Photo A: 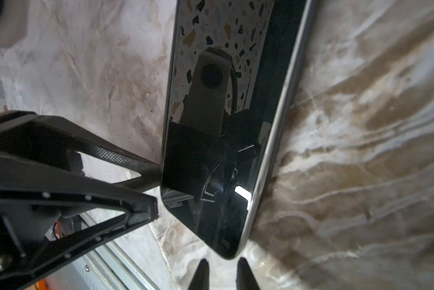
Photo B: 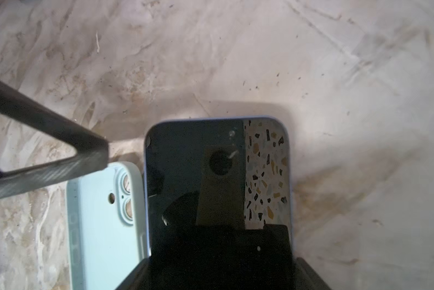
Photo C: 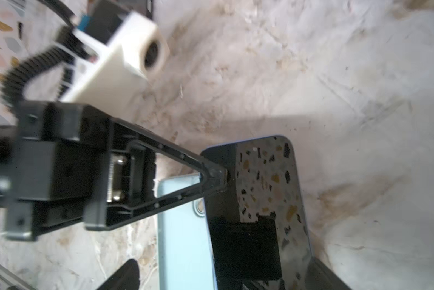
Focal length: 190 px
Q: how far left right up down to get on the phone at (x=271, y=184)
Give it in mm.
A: Right by 36 mm / up by 14 mm
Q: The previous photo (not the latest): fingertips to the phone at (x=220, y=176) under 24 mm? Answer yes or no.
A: No
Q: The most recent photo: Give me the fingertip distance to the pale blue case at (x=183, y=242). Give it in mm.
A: Roughly 124 mm
